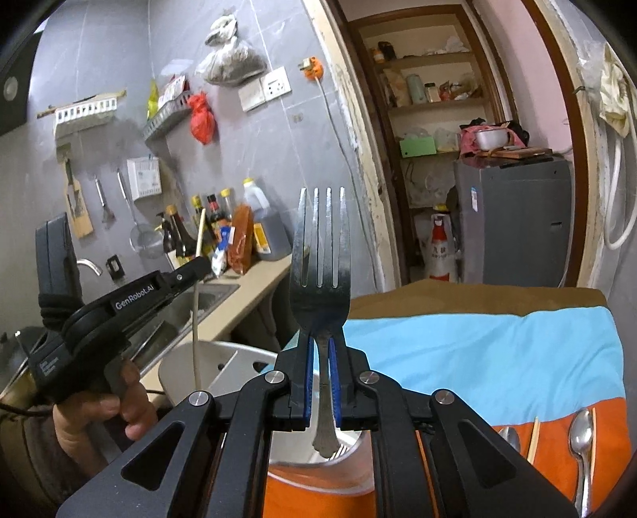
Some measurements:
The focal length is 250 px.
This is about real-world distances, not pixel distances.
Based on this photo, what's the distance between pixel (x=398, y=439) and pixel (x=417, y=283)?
366 mm.
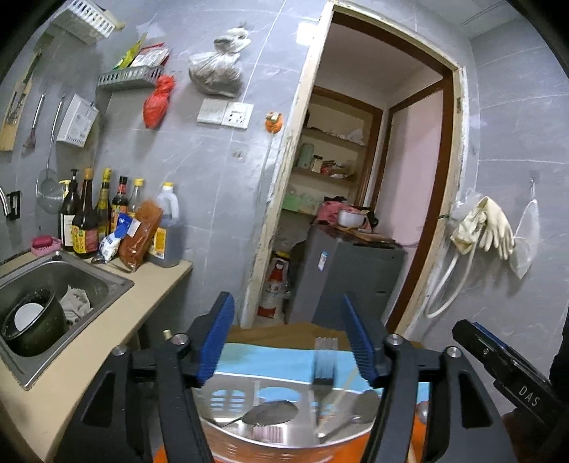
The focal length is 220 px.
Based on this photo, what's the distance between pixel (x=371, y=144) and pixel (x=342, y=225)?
986 mm.
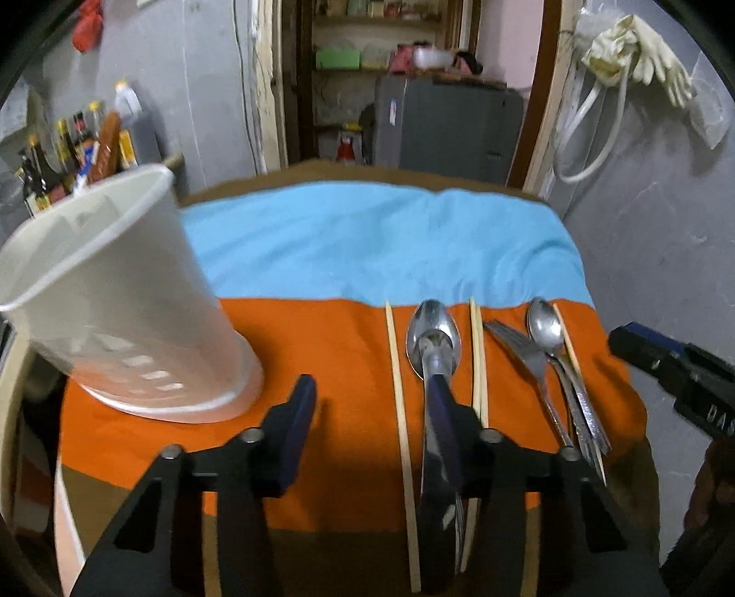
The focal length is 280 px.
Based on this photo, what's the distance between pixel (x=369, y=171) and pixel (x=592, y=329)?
307 mm.
